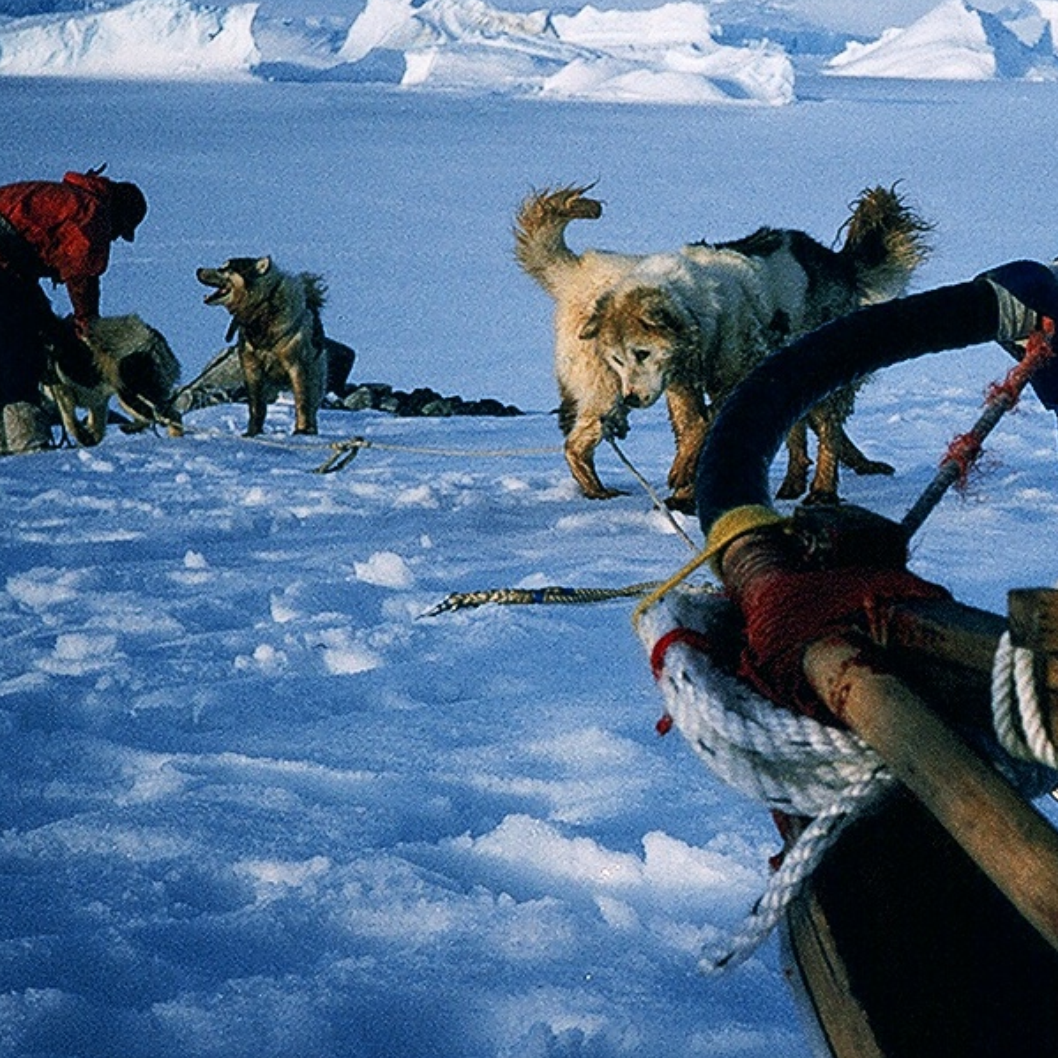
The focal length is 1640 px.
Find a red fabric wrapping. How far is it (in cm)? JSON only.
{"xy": [811, 622], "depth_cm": 75.6}
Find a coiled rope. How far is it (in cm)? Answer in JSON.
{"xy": [755, 749], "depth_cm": 73.7}
